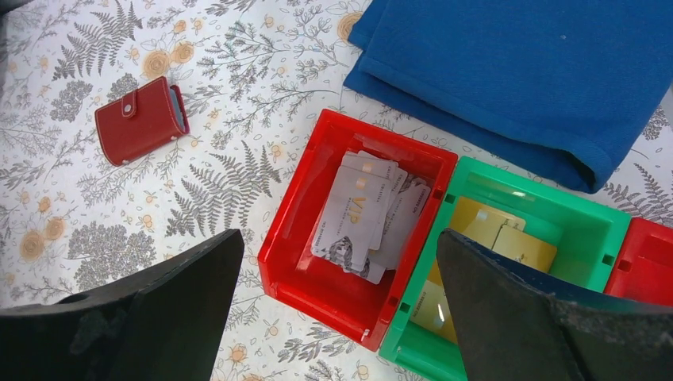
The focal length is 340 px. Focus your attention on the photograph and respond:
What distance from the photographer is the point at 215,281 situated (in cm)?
11.9

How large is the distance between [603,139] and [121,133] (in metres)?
0.493

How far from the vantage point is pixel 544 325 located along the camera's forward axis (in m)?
0.071

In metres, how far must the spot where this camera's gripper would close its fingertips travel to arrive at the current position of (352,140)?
0.186

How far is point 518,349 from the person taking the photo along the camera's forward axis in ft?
0.266

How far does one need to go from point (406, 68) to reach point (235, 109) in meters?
0.203

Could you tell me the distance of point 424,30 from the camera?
335mm

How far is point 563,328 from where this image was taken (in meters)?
0.064

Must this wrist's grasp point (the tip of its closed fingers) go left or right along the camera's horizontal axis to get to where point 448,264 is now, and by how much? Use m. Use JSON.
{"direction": "right", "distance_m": 0.043}

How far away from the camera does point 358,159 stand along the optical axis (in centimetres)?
33.9

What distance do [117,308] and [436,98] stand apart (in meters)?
0.312

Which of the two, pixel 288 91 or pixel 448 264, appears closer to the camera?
pixel 448 264

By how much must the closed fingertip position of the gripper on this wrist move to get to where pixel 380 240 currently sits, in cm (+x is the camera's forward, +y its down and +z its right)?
(17.3, 2.4, 3.9)

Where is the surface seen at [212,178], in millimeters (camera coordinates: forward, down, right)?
(400, -19, -149)

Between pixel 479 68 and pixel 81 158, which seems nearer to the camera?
pixel 479 68

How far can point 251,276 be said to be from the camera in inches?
14.65

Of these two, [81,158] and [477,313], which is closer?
[477,313]

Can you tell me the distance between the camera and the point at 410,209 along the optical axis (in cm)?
32.5

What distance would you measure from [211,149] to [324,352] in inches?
10.19

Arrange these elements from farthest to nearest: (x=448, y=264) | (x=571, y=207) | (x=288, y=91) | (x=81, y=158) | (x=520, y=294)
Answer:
(x=81, y=158) → (x=288, y=91) → (x=571, y=207) → (x=448, y=264) → (x=520, y=294)

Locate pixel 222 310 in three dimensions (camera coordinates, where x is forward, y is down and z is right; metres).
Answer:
(0.125, 0.043, -0.043)

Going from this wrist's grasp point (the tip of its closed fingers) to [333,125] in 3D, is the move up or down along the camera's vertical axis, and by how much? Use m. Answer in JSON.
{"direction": "up", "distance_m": 0.077}

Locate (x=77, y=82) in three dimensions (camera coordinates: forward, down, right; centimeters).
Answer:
(46.8, -15.4, -36.2)

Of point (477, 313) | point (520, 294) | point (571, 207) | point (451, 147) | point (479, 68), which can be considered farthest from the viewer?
point (451, 147)

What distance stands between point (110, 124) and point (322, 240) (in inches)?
11.88

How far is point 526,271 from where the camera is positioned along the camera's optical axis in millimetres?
95

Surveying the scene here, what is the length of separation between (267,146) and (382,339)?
0.237 metres
